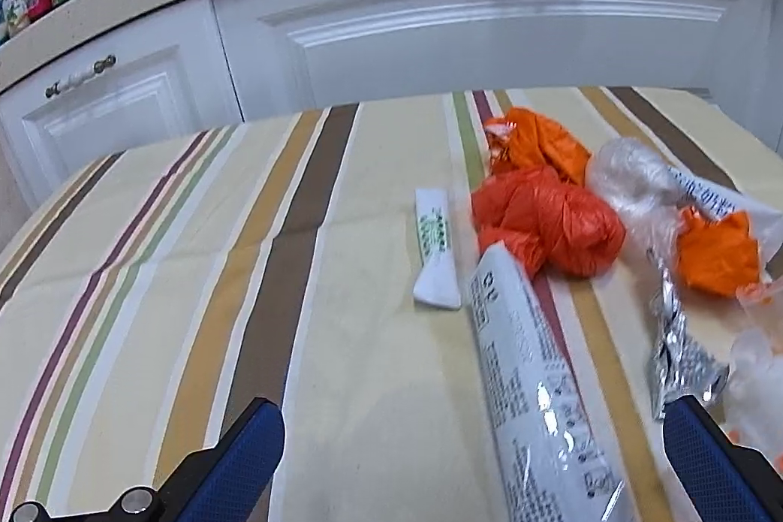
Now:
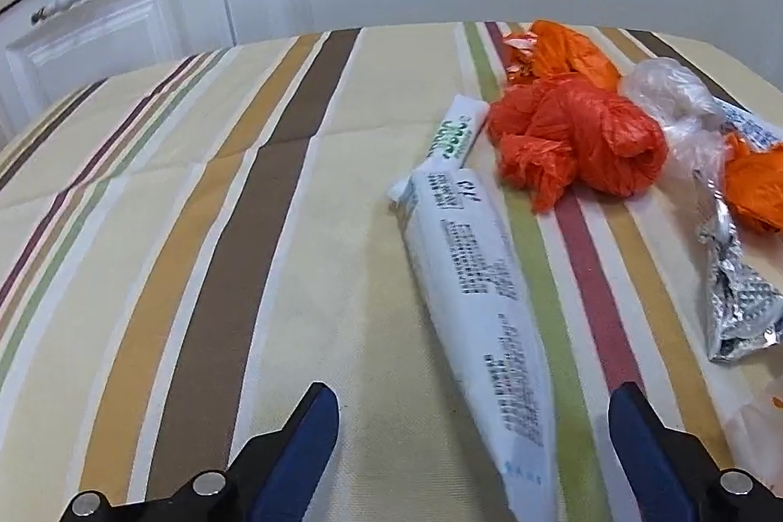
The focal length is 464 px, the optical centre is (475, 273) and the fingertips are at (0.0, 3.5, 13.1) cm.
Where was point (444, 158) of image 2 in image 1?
[434, 251]
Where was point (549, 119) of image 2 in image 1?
[519, 212]
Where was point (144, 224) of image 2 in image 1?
[176, 313]
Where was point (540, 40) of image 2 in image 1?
[515, 127]
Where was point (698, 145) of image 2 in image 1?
[654, 223]
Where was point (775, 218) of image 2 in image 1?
[722, 287]
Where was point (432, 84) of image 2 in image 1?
[424, 165]
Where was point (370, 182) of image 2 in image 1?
[372, 271]
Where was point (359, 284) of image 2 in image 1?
[365, 367]
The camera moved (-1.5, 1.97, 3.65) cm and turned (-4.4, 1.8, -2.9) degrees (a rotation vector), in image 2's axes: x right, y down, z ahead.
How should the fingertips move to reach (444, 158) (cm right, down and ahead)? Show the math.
In image 1: (434, 251)
Lens distortion: small
Corrected for the turn = (434, 251) rotated by (4.4, -1.8, 2.9) degrees = (421, 213)
Parallax in y = 213 - 158 = 55 px
Pixels from centre = 213 - 273 = -60 px
Depth = (focal length * move down - pixels from centre * move ahead) / parallax = (464 * 1.97 - (-60) * 3.65) / 55 = (914.08 - (-219)) / 55 = 1133.08 / 55 = 20.6 cm
Right of the camera = (x - centre x) * depth / focal length = (444 - 475) * 20.6 / 464 = -1.4 cm
Down from the camera = (y - centre y) * depth / focal length = (158 - 273) * 20.6 / 464 = -5.1 cm
Offset = (right, down, depth) - fingertips = (-1.4, -5.1, 20.6) - (0.0, 3.5, 13.1) = (-1.4, -8.6, 7.5) cm
Would the fingertips close on that exact spot? no
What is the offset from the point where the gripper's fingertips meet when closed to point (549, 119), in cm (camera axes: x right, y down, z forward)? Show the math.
In image 1: (519, 212)
Lens distortion: too large to triangulate
Depth by eye ~ 18.9 cm
Right of the camera ~ 3.1 cm
Down from the camera ~ -6.6 cm
Offset = (right, down, depth) - fingertips = (3.1, -6.6, 18.9) - (0.0, 3.5, 13.1) = (3.1, -10.1, 5.8) cm
Would the fingertips close on that exact spot? no
